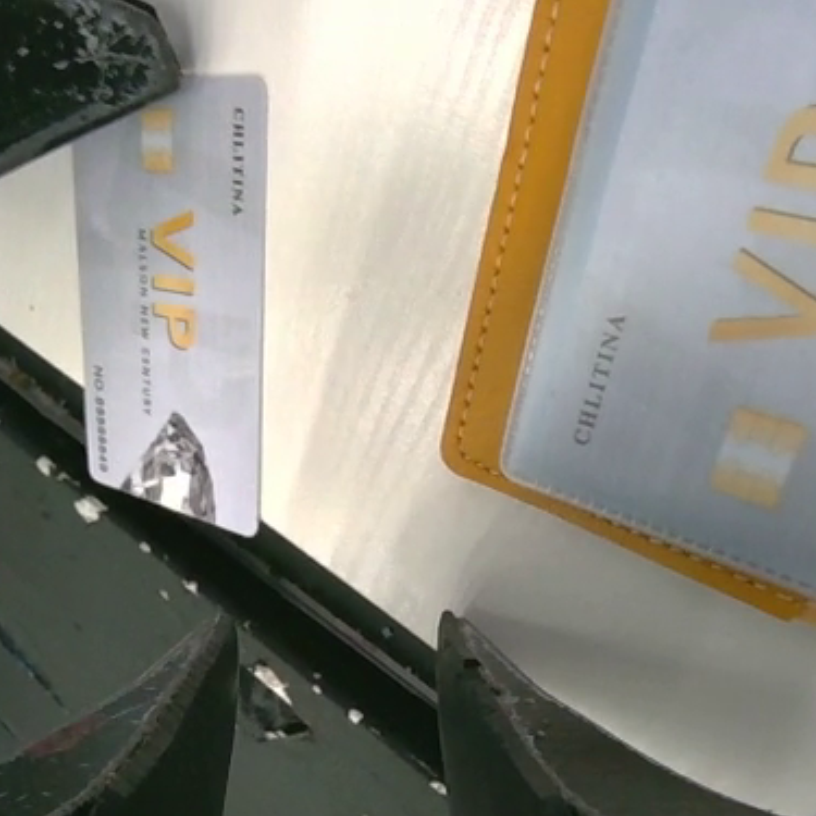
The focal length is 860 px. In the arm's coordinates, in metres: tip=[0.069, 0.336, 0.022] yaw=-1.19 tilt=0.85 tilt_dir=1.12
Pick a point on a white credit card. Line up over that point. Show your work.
White credit card: at (172, 177)
Spot straight below the gripper: (382, 613)
Offset right in the picture: about -0.049 m
Offset up in the picture: about 0.078 m
Picture right, in the arm's axes = (cos(yaw), sin(yaw)) = (cos(-1.19), sin(-1.19)) = (0.372, -0.928)
Picture up, in the arm's axes = (-sin(yaw), cos(yaw)) = (0.928, 0.372)
Move = offset right * picture right + offset up * picture up = -0.049 * (0.372, -0.928) + 0.078 * (0.928, 0.372) = (0.054, 0.074) m
Goal = tip + move = (0.069, 0.336) + (0.054, 0.074) = (0.123, 0.410) m
Distance to move = sqrt(0.054^2 + 0.074^2) = 0.092 m
Lined up before the move (within 0.02 m)? 0.092 >= 0.02, so no
